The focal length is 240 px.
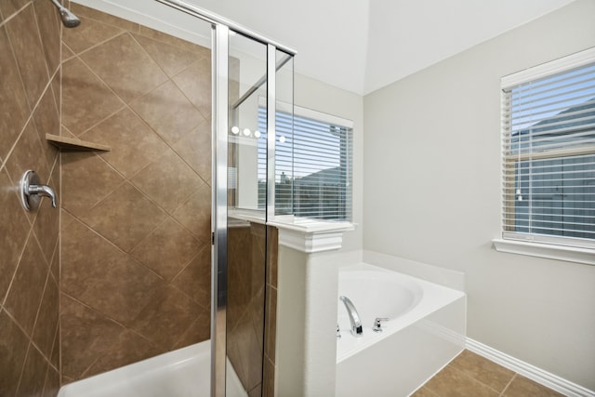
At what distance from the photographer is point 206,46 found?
1.76 meters

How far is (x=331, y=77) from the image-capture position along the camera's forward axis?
2328 mm

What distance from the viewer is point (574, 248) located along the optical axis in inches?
53.7

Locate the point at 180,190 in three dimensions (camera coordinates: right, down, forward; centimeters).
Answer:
(-82, -6, 168)

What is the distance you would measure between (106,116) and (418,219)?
8.03 ft

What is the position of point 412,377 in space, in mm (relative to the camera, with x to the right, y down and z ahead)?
(672, 1044, 1397)

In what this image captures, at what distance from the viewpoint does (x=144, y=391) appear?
1.45m

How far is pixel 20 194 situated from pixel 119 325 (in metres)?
1.05

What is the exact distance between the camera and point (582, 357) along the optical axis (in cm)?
135

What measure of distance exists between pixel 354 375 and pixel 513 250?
1.36 m

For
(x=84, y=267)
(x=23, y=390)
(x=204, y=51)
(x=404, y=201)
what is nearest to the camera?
(x=23, y=390)

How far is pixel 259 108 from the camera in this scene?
3.33 feet

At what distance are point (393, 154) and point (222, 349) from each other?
2137 mm

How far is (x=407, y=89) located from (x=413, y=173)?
79 cm

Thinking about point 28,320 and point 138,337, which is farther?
point 138,337

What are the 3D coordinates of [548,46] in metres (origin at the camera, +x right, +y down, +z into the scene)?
(1.56, -0.95, 1.49)

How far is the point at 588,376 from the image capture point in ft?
4.36

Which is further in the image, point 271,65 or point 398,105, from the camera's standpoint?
point 398,105

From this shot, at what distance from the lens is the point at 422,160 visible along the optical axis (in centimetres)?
212

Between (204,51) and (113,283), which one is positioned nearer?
(113,283)

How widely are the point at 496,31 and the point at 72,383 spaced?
347 centimetres

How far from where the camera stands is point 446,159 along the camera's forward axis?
1.96 m

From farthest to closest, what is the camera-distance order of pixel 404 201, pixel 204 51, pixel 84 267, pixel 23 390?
1. pixel 404 201
2. pixel 204 51
3. pixel 84 267
4. pixel 23 390
